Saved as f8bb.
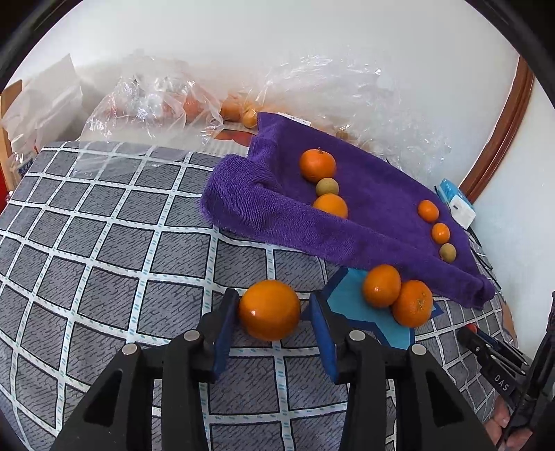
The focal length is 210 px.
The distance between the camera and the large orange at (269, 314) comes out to 4 inches.
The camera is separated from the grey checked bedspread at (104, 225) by 5 inches.
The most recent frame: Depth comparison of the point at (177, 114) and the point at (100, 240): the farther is the point at (177, 114).
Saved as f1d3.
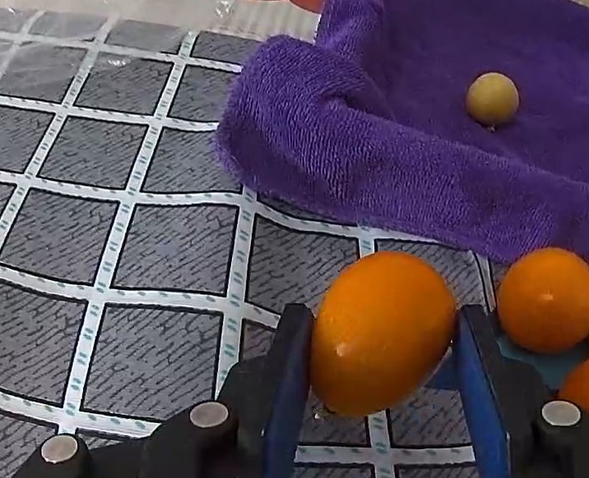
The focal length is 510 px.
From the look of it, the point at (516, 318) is 5 inches from the camera.
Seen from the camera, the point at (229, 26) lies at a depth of 10 inches.
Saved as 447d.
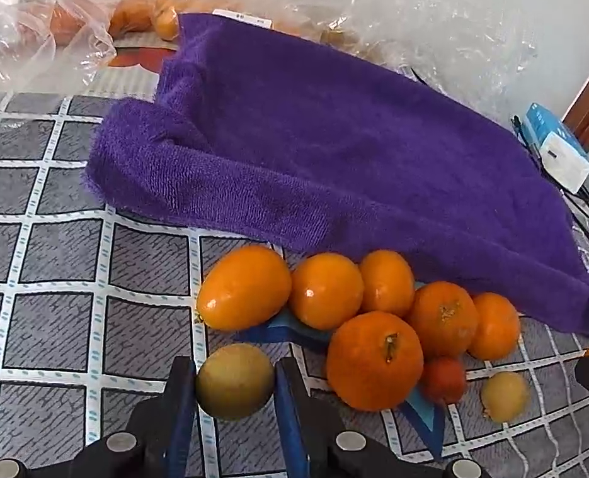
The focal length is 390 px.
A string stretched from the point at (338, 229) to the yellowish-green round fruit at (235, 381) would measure 4 inches.
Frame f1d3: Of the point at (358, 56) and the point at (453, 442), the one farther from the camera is the point at (358, 56).
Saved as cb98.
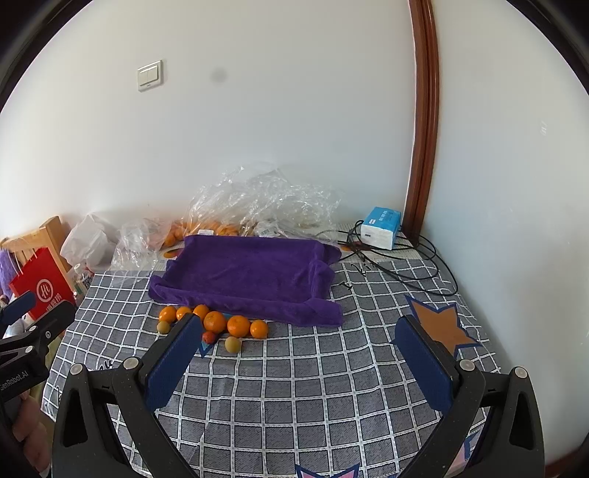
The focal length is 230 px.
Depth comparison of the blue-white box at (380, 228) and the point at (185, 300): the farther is the blue-white box at (380, 228).
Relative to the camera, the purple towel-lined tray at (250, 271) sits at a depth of 19 inches.
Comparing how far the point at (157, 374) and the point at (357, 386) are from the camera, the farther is the point at (357, 386).
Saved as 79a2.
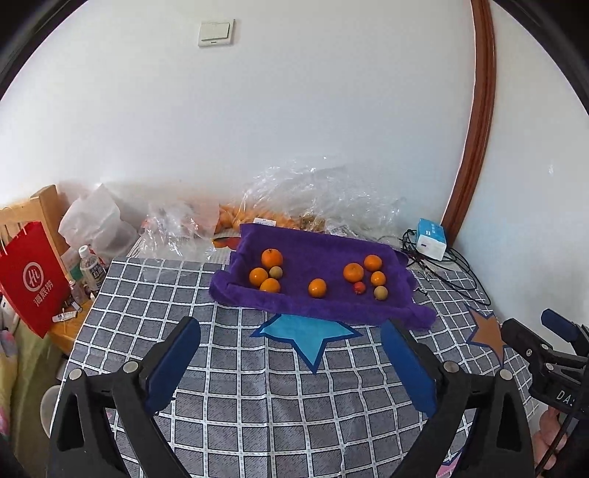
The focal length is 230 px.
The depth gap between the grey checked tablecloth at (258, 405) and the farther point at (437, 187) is 15 inches.
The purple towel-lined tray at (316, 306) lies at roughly 14 inches from the camera.
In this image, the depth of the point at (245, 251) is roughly 17 inches.
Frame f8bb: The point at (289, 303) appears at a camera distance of 4 inches.
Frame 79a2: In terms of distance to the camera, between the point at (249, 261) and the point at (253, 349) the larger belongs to the point at (249, 261).
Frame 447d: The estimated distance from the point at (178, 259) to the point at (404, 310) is 4 inches.
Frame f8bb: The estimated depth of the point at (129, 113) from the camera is 7 inches.
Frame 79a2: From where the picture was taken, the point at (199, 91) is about 17 inches away.
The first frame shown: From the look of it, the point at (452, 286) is 7 inches from the camera.
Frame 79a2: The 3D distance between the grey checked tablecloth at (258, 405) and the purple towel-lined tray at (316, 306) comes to 7 inches.
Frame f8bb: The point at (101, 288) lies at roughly 4 inches from the camera.
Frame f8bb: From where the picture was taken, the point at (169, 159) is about 7 inches away.
